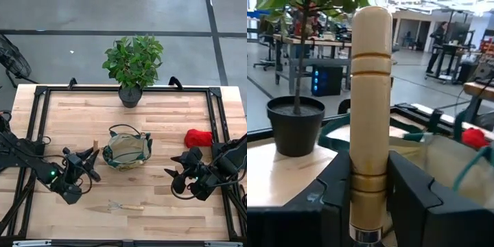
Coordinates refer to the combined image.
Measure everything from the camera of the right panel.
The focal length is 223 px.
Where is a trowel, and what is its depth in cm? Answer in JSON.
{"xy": [370, 103], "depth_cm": 9.2}
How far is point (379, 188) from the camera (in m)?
0.10
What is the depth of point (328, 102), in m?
3.48
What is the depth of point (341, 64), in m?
3.67
